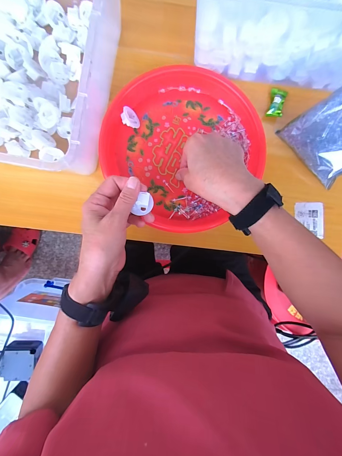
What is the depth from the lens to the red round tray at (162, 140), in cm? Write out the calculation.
Edges: (98, 149), (266, 149)
Physical size across the line of sight ≈ 25.6 cm
Size in the image = 266 − 98 = 168 px
Focal length ≈ 220 px
Distance from the camera = focal length × physical size ÷ size in the image = 220 × 25.6 ÷ 168 = 33.5 cm
